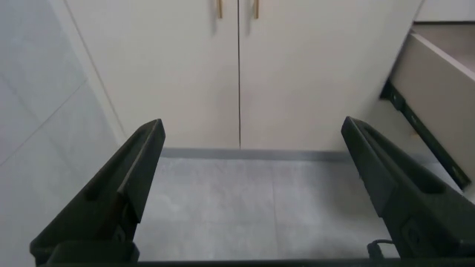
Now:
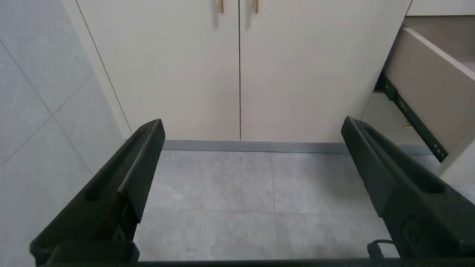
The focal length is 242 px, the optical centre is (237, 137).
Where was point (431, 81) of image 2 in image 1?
[442, 91]
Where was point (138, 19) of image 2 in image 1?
[133, 24]
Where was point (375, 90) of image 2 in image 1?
[381, 98]
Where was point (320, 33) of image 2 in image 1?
[323, 38]
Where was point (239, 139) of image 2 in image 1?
[238, 147]
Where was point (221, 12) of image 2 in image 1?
[219, 17]
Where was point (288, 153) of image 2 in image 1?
[289, 160]
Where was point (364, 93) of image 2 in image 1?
[369, 99]
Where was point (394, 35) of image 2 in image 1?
[401, 41]
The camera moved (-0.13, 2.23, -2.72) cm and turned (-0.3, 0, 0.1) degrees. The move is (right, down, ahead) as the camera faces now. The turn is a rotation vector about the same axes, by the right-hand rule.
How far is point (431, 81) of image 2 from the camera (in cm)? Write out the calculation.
Match in image 1: (442, 91)
Lens distortion: too large to triangulate
Estimated depth ≈ 45.8 cm
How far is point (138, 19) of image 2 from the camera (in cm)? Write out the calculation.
Match in image 1: (133, 24)
Lens distortion: small
Corrected for the turn = (133, 24) rotated by (0.3, 0, -0.1) degrees = (133, 23)
Disparity in x = 133 - 138 = -5 px, too small to triangulate
Estimated depth ≈ 55.3 cm
